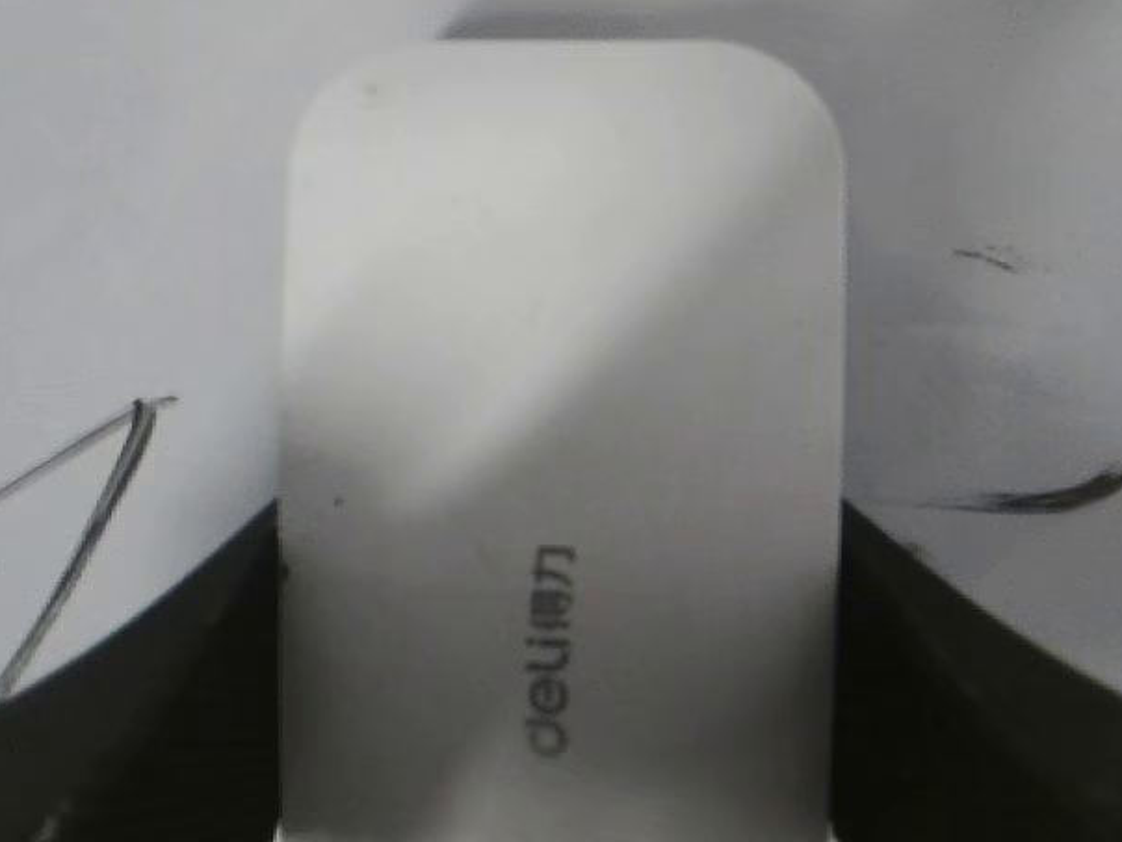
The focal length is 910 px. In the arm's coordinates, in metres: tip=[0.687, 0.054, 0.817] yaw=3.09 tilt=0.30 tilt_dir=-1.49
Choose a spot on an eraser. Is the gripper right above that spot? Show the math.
Eraser: pixel (556, 454)
Spot straight below the gripper: (550, 553)
Gap right in the image ≈ 0.001 m
Gap up in the image ≈ 0.019 m
Image right, in the arm's axes = (cos(yaw), sin(yaw)) = (cos(3.09), sin(3.09)) = (-0.999, 0.052)
Image up, in the arm's axes = (-sin(yaw), cos(yaw)) = (-0.052, -0.999)
Move = gap right × image right + gap up × image up = 0.001 × (-0.999, 0.052) + 0.019 × (-0.052, -0.999) = (-0.002, -0.019) m
New position = tip + move = (0.687, 0.054) + (-0.002, -0.019) = (0.685, 0.035) m
Length of the move = √((-0.002)² + (-0.019)²) = 0.019 m
Lined up (within 0.02 m)? 0.019 < 0.02, so yes
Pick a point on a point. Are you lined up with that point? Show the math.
Point: pixel (108, 504)
Spot straight below the gripper: (550, 553)
Gap right in the image ≈ -0.073 m
Gap up in the image ≈ -0.001 m
Image right, in the arm's axes = (cos(yaw), sin(yaw)) = (cos(3.09), sin(3.09)) = (-0.999, 0.052)
Image up, in the arm's axes = (-sin(yaw), cos(yaw)) = (-0.052, -0.999)
Move = gap right × image right + gap up × image up = -0.073 × (-0.999, 0.052) + (-0.001) × (-0.052, -0.999) = (0.073, -0.003) m
New position = tip + move = (0.687, 0.054) + (0.073, -0.003) = (0.760, 0.051) m
Length of the move = √(0.073² + (-0.003)²) = 0.073 m
Lined up (within 0.02 m)? 0.073 ≥ 0.02, so no
